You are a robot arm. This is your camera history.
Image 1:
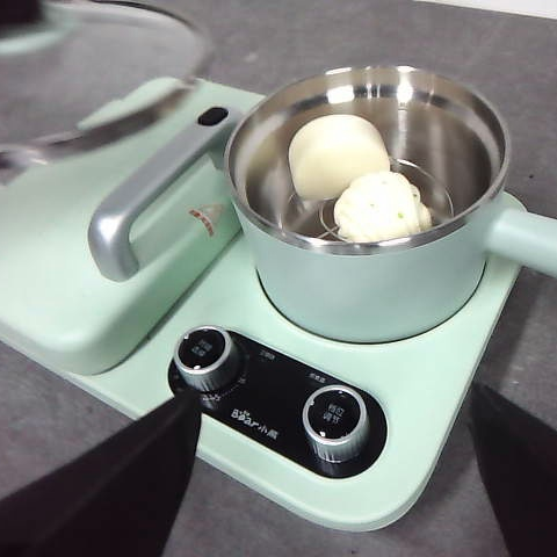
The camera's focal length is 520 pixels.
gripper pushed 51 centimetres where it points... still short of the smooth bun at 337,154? no
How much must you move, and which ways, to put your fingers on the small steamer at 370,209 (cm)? right by 2.1; up by 0.2; forward by 18.2
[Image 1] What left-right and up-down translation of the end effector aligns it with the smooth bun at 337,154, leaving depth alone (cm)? right by 0.3; up by 2.6
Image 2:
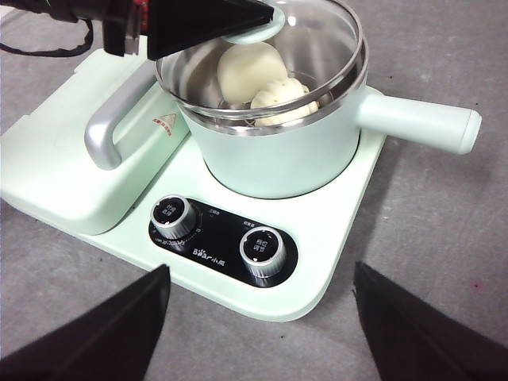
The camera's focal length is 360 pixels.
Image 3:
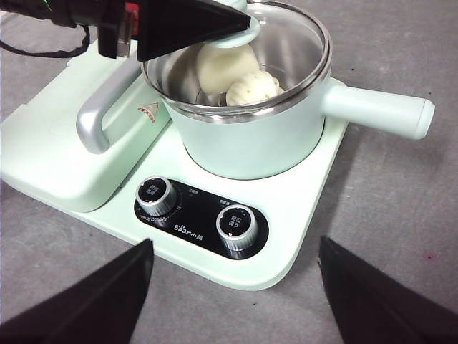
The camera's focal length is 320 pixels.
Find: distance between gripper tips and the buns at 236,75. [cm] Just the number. 22.9
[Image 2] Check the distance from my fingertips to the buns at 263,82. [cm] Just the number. 23.0
